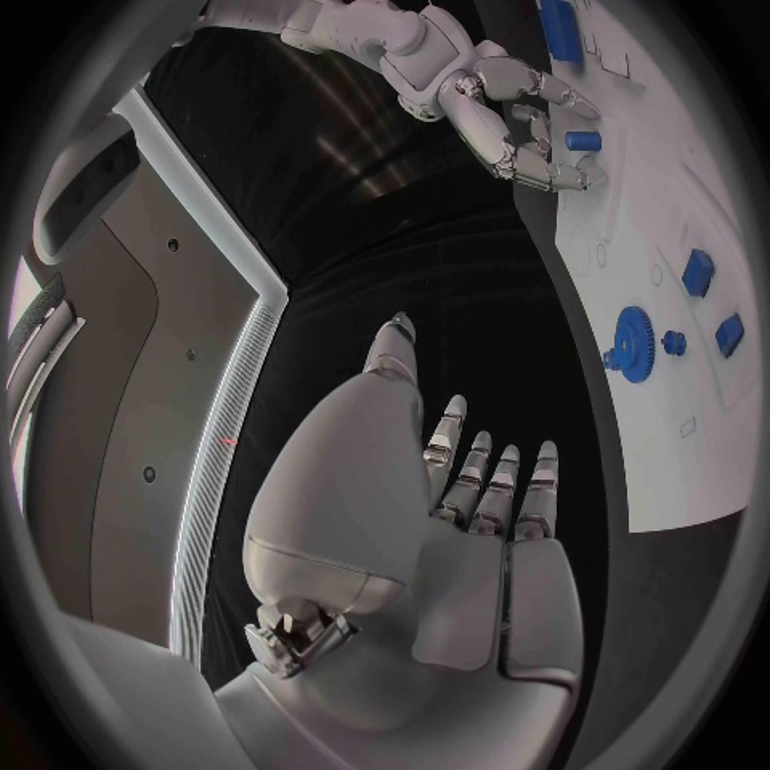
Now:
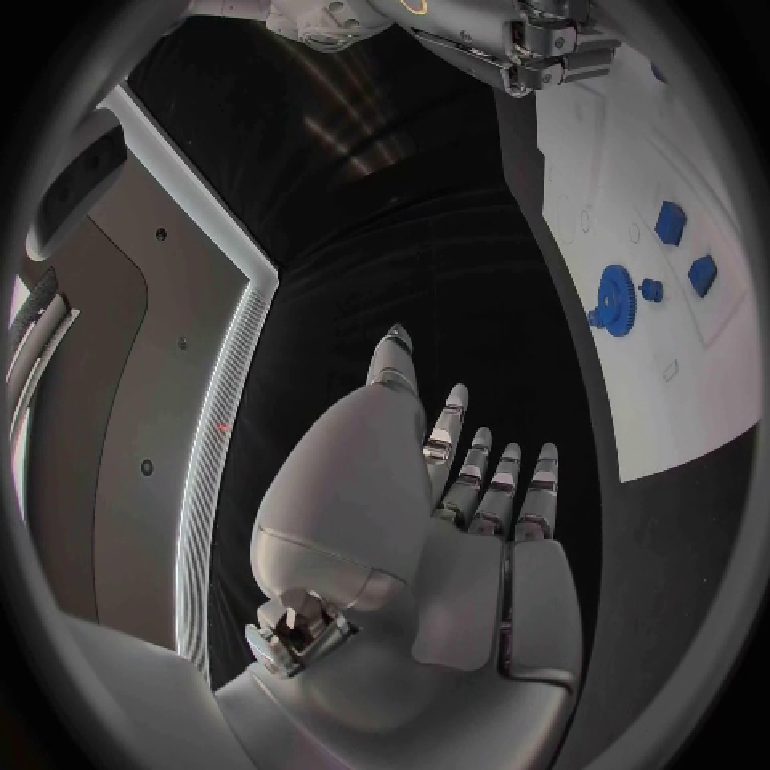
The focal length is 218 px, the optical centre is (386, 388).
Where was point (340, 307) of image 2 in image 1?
[349, 328]
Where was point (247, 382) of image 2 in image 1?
[254, 397]
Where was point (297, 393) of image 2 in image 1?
[303, 413]
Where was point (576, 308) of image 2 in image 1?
[590, 346]
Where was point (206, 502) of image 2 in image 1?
[207, 514]
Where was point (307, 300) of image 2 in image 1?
[316, 319]
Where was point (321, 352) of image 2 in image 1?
[328, 372]
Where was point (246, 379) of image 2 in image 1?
[252, 394]
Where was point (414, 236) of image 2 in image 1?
[424, 260]
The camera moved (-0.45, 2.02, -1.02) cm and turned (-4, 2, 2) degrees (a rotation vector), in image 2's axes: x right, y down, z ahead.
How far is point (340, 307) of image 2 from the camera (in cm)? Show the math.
In image 1: (349, 328)
Lens distortion: too large to triangulate
Estimated depth ≈ 113.3 cm
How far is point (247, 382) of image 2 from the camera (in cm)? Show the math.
In image 1: (254, 397)
Lens distortion: too large to triangulate
Estimated depth ≈ 134.7 cm
